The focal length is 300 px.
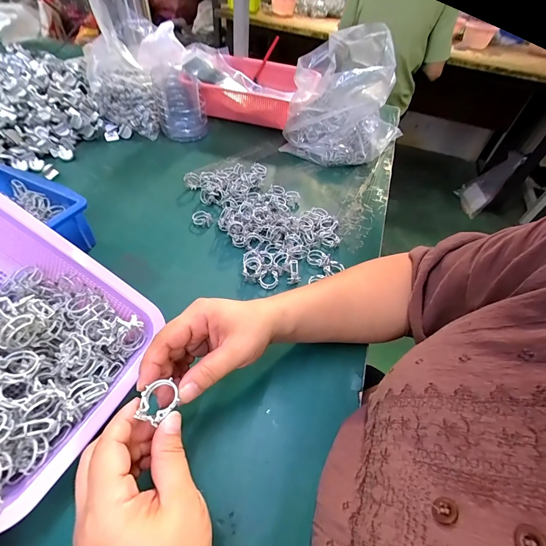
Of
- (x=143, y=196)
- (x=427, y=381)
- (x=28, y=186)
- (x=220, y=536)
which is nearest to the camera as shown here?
(x=427, y=381)

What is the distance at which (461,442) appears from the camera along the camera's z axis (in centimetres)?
17.2

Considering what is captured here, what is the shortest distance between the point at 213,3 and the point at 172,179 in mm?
1372

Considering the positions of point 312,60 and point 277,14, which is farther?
point 277,14

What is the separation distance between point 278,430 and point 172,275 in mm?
238

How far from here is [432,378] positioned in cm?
20.9

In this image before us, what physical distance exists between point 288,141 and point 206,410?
0.548 meters

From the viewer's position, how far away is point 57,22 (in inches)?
65.11

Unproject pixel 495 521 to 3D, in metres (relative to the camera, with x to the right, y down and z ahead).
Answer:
(0.106, 0.118, 0.143)

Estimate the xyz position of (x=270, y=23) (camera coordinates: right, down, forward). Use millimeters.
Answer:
(-11, -1146, 1383)

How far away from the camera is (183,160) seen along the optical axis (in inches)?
24.01

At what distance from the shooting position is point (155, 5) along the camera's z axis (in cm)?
163.2

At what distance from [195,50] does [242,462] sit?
0.830 metres

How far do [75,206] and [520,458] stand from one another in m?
0.469

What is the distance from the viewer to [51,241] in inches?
11.05

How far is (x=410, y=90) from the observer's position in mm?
1274

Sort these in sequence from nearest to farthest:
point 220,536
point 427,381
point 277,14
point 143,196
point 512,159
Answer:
point 427,381
point 220,536
point 143,196
point 277,14
point 512,159

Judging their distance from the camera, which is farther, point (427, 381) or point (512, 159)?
point (512, 159)

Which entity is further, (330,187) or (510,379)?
(330,187)

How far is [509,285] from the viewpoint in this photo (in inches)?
8.76

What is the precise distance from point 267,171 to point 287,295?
35.0 cm

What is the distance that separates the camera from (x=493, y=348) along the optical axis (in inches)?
7.70

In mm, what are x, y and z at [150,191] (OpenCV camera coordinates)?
(-218, -146, 537)
